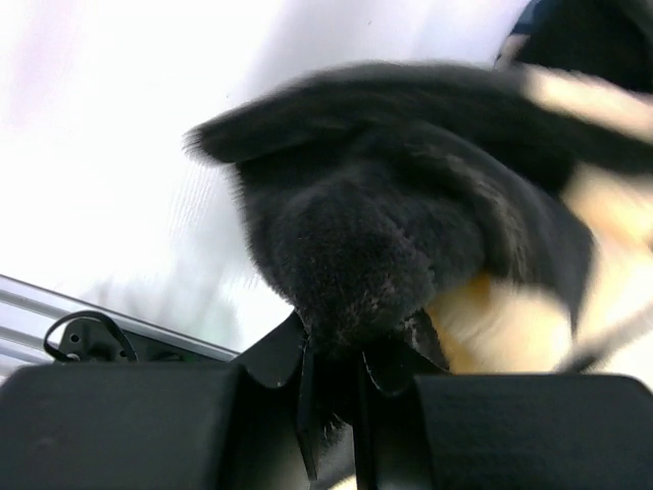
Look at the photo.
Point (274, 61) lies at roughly 32.2 centimeters from the camera.
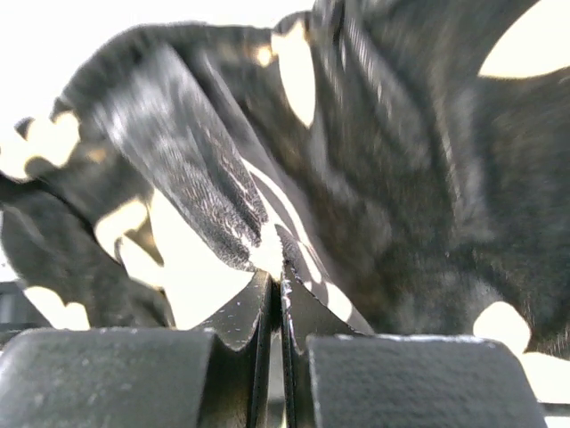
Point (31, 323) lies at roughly 40.4 centimeters from the camera.
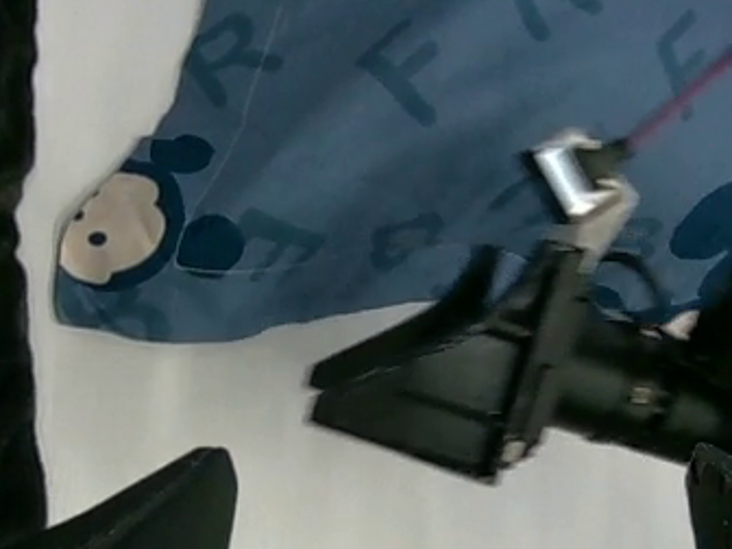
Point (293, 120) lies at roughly 44.4 centimeters from the camera.
